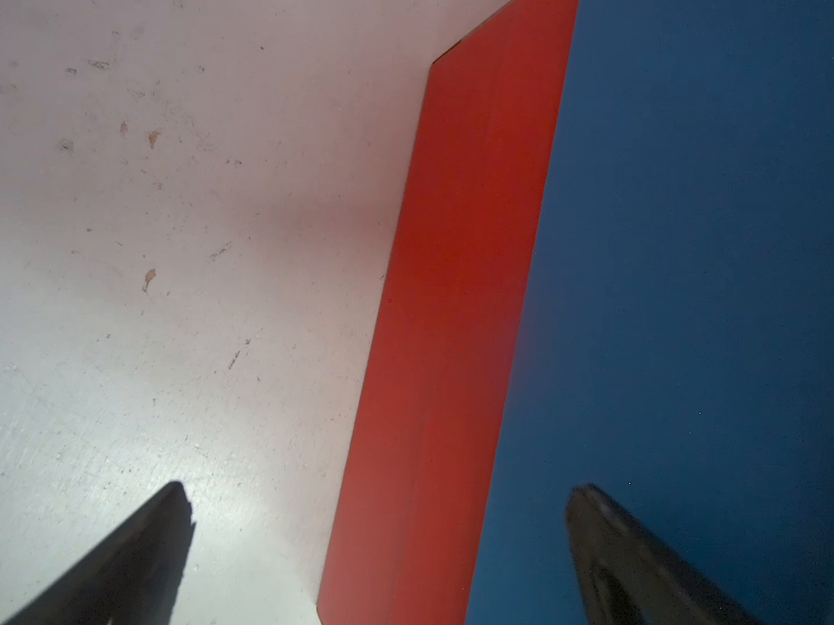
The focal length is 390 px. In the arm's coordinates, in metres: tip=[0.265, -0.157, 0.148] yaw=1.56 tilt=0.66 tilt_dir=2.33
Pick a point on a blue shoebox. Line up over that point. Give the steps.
Blue shoebox: at (718, 244)
Spot straight below the gripper: (254, 378)
Offset right in the image ~ 0.070 m
Offset up in the image ~ 0.060 m
Image right, in the arm's axes = (cos(yaw), sin(yaw)) = (cos(1.56), sin(1.56)) = (0.011, 1.000)
Image up, in the arm's axes = (-sin(yaw), cos(yaw)) = (-1.000, 0.011)
Move = offset right * image right + offset up * image up = 0.070 * (0.011, 1.000) + 0.060 * (-1.000, 0.011) = (-0.059, 0.071) m
Target = tip + move = (0.265, -0.157) + (-0.059, 0.071) = (0.206, -0.086) m
Distance to move = sqrt((-0.059)**2 + 0.071**2) = 0.092 m
Lined up before moving (within 0.02 m)? 0.092 >= 0.02, so no
